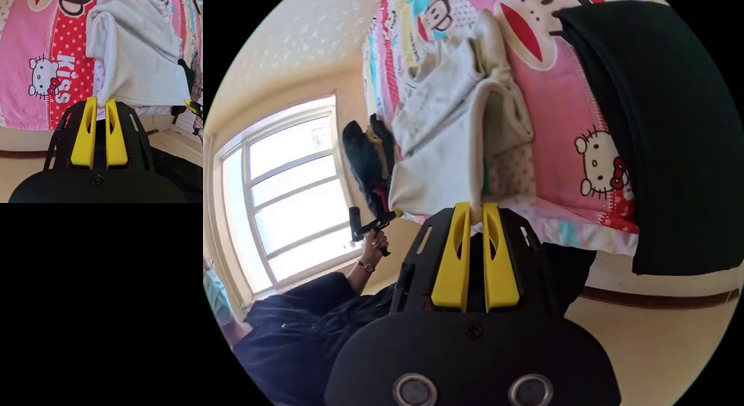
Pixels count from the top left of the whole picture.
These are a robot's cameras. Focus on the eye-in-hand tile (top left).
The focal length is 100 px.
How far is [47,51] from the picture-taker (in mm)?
152

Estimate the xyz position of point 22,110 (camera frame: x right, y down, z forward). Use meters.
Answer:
(-0.150, 0.018, 0.162)

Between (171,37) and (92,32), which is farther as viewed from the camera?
(171,37)

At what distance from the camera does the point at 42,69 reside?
0.158m

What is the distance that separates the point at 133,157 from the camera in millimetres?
63

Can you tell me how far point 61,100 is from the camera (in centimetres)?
19.1

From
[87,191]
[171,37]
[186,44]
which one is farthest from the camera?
[186,44]

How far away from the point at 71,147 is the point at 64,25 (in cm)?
19.8

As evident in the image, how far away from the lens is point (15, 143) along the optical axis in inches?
23.98

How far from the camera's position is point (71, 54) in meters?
0.173

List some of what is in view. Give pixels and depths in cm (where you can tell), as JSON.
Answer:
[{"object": "bed sheet", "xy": [23, 42], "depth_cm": 12.6}, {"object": "white long sleeve", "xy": [140, 52]}]

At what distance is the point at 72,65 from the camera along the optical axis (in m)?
0.180

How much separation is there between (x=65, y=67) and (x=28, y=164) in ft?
2.741

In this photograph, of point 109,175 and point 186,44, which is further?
point 186,44

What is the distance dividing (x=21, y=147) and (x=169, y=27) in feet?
3.920

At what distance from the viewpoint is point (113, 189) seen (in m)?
0.042

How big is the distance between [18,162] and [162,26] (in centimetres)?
115.5

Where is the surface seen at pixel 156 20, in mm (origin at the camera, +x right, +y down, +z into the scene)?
(173, -253, 235)
